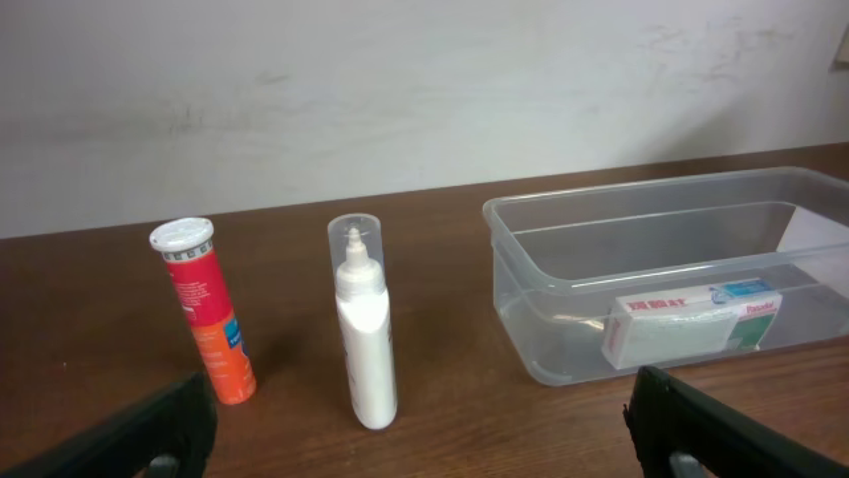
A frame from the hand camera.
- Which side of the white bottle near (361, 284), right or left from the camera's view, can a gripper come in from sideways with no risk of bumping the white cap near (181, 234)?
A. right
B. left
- A
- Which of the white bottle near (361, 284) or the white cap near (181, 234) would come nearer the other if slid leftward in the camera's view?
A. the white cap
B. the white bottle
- B
